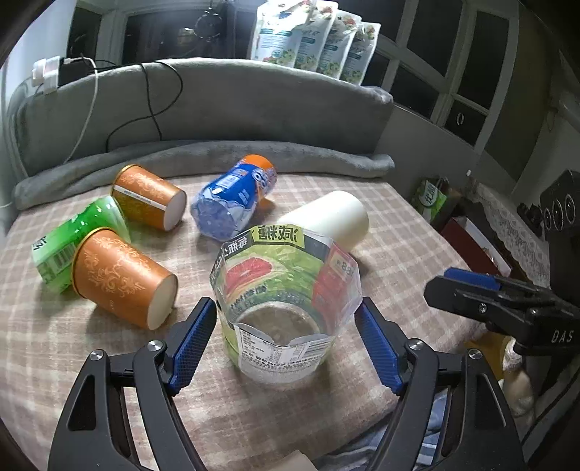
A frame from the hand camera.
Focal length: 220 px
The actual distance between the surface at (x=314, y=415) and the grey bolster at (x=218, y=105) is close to 43.1 cm.
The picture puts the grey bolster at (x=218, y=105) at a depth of 31.5 cm.
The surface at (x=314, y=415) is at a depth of 13.7 cm.
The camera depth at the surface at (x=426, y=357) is 6.4 cm.
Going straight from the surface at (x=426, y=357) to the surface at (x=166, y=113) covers 42.0 cm.
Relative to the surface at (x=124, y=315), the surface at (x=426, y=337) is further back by 7.1 cm.
